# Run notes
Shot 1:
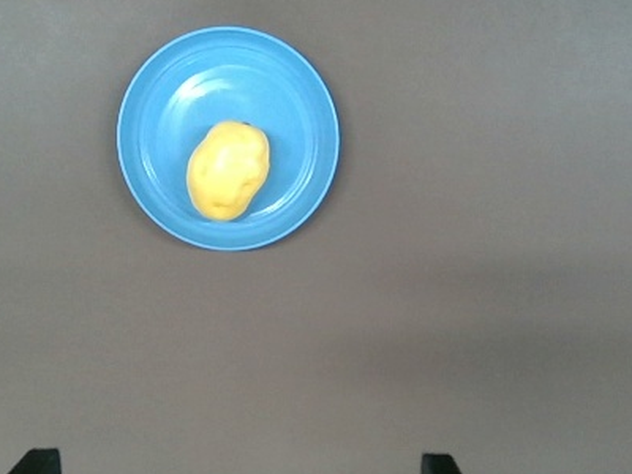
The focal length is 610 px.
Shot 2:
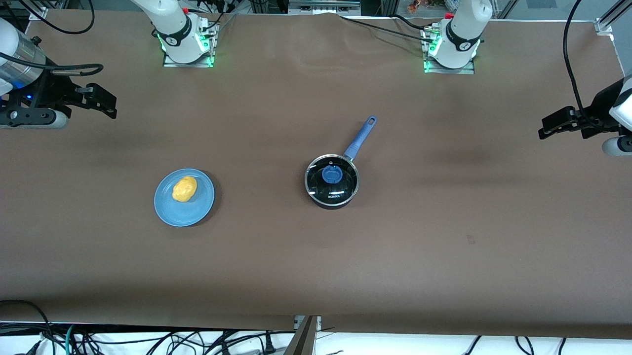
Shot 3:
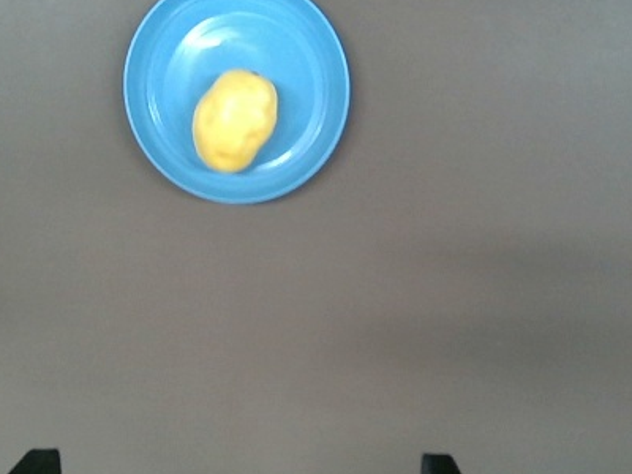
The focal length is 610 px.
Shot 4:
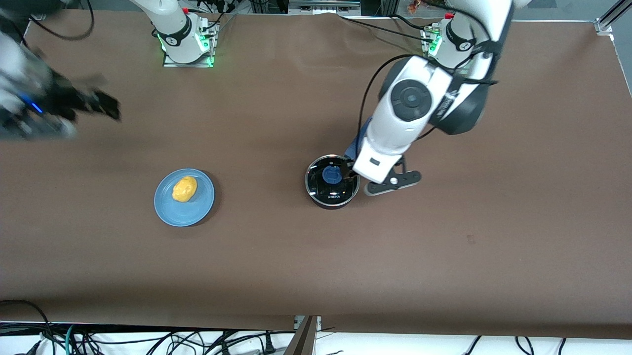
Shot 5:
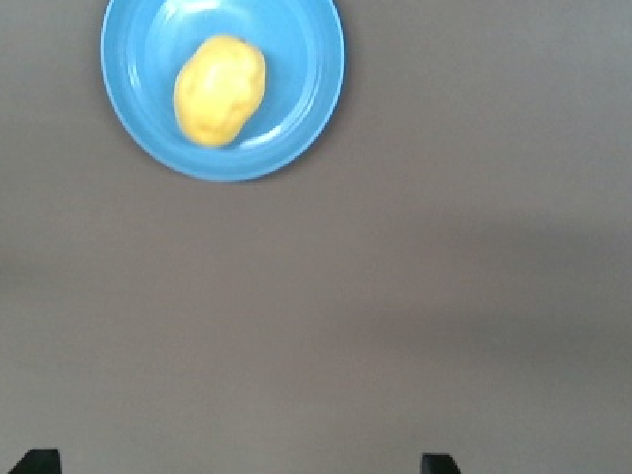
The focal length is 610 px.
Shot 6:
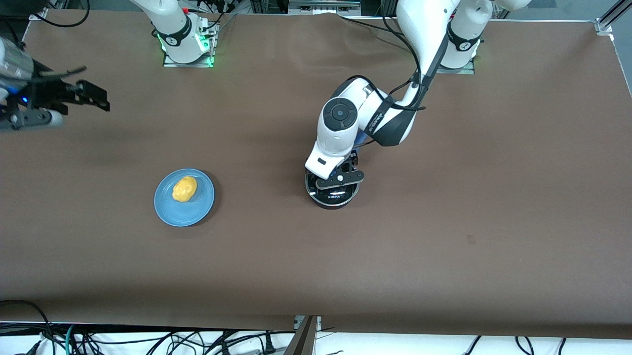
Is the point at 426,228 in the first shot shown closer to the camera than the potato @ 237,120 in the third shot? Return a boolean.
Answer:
false
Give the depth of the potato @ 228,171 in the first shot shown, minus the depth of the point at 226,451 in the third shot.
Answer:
-12.8 cm
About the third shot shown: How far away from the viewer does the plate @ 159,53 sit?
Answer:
54.1 cm
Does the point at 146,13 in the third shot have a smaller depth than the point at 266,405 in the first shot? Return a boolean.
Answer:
true
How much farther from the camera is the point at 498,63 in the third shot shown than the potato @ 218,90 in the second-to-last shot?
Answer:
8.7 cm
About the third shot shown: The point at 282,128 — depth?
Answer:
56.5 cm
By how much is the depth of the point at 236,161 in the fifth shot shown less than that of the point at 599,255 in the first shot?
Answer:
9.2 cm
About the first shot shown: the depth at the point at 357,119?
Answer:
58.0 cm
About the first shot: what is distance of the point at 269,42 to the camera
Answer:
54.6 cm
